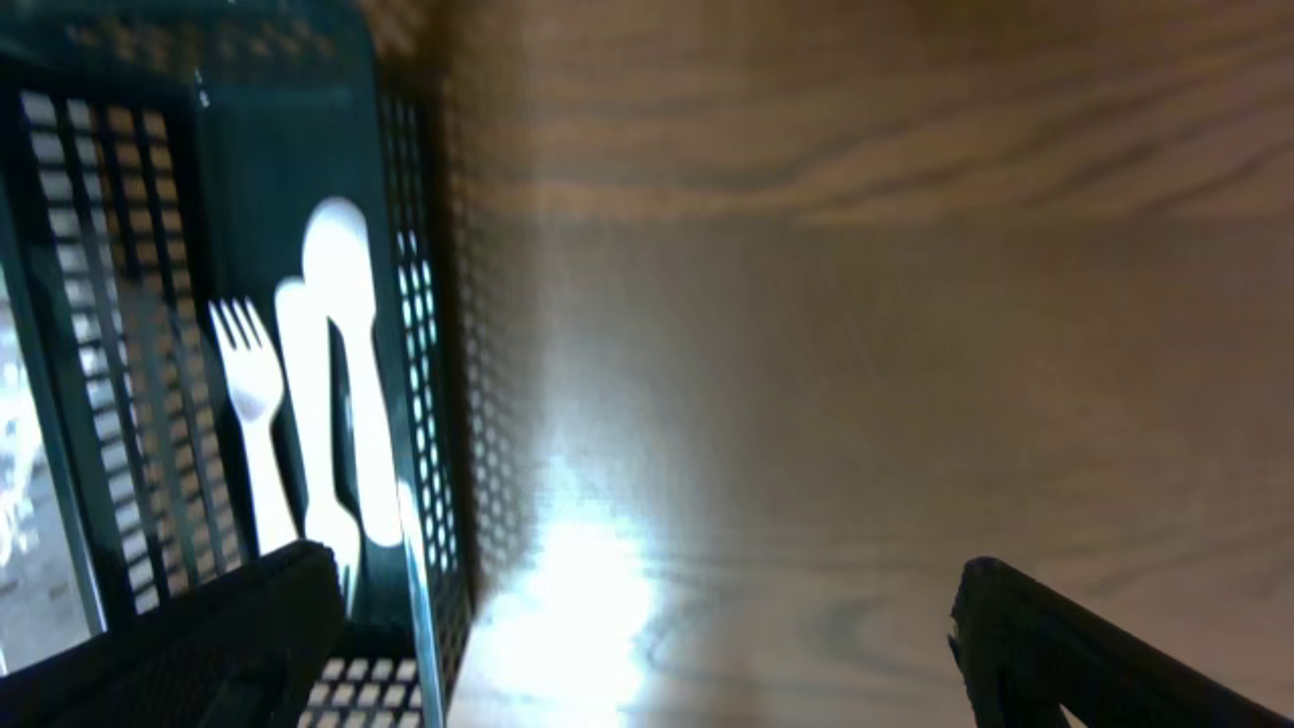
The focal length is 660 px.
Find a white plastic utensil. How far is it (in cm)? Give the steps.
Pixel: (334, 255)
Edges: (328, 199), (371, 538)
Span in the image = sqrt((371 - 328)^2 + (538 - 199)^2) = 342 px
True span ≈ 15.5 cm
Depth = focal length * true span / span in the image = 660 * 15.5 / 342 = 29.9 cm
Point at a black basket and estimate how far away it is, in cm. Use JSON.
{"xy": [199, 114], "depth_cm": 27.3}
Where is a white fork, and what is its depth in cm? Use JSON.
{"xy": [253, 377], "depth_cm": 29.4}
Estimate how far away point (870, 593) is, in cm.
31.9
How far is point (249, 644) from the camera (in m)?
0.08
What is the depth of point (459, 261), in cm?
29.1
